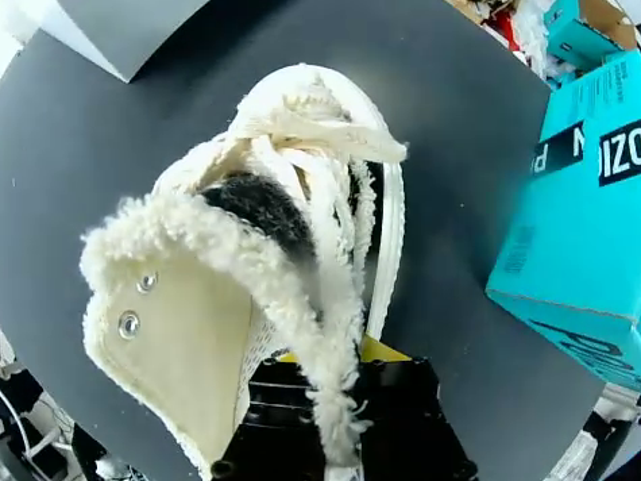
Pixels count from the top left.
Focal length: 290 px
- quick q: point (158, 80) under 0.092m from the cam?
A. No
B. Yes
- A. No
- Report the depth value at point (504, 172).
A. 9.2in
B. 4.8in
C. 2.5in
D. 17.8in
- A. 9.2in
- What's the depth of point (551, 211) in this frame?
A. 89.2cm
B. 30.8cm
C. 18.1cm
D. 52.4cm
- C. 18.1cm
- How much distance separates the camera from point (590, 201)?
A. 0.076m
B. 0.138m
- B. 0.138m
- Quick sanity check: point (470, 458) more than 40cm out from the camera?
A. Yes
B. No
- B. No
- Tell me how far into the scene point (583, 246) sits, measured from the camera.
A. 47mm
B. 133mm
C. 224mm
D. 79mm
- B. 133mm
